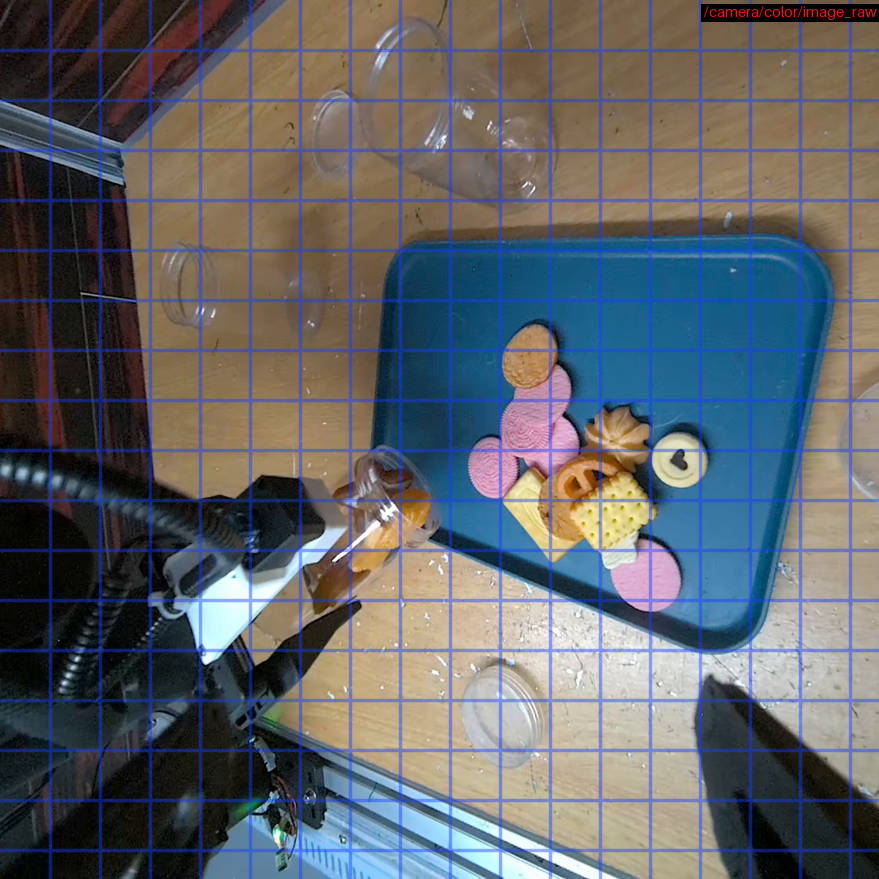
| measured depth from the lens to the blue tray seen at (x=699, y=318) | 28.3 cm |
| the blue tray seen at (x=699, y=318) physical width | 30.7 cm |
